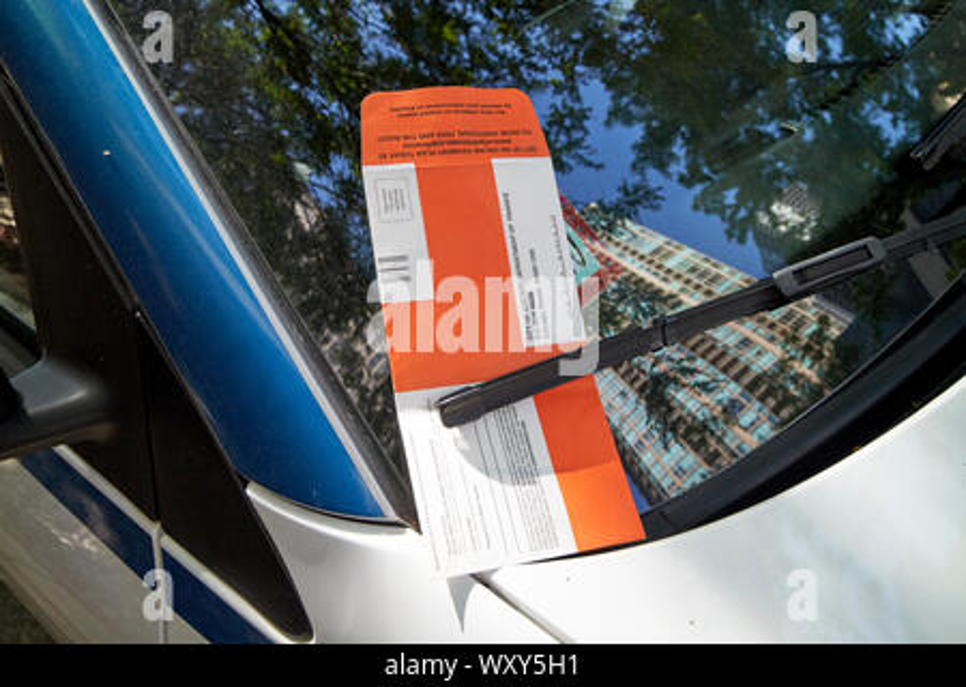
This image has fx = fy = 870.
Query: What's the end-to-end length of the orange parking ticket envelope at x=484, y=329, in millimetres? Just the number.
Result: 250
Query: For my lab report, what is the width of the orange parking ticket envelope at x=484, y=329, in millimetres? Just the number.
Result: 101
